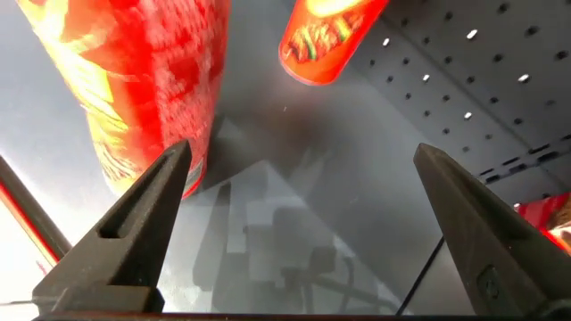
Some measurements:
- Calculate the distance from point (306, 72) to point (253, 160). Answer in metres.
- around 0.113 metres
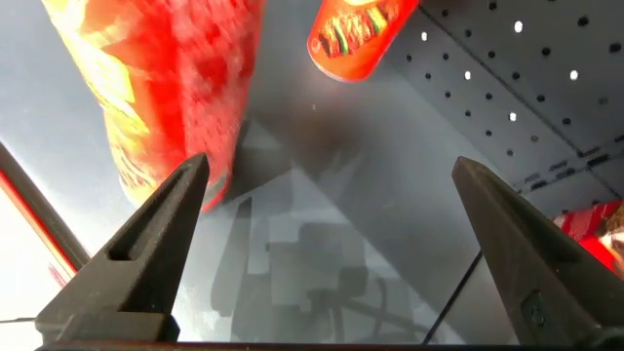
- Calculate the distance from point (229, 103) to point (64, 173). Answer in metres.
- around 0.151 metres
